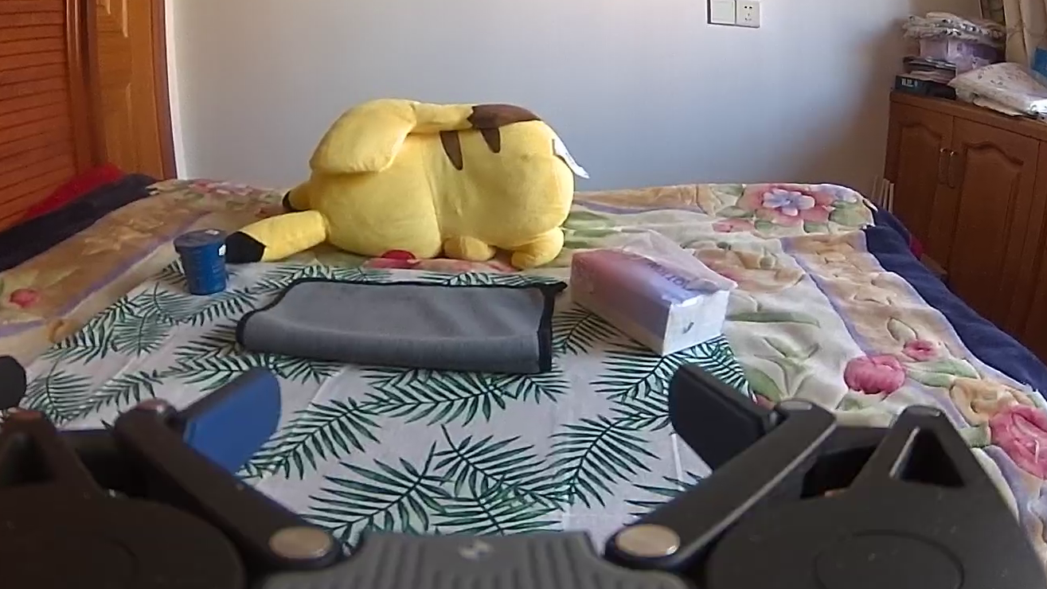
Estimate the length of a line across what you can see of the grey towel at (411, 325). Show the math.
True size ≈ 29.2 cm
Edges: (239, 324), (551, 327)
Apparent size = √((551 - 239)² + (327 - 324)²) = 312 px
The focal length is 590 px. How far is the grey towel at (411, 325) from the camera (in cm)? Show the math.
Distance = focal length · true size / apparent size = 590 · 29.2 / 312 = 55.2 cm
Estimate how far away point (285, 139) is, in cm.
190.3
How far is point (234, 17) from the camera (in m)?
1.79
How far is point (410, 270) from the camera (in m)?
0.76
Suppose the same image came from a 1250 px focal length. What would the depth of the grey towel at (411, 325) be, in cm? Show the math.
Distance = focal length · true size / apparent size = 1250 · 29.2 / 312 = 117.0 cm
